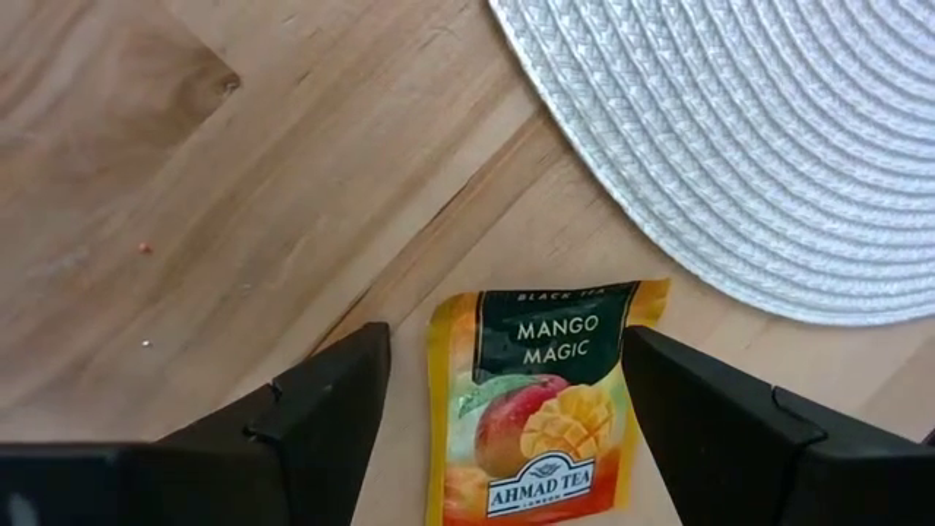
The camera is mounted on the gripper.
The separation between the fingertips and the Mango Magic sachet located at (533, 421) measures 0.017 meters.
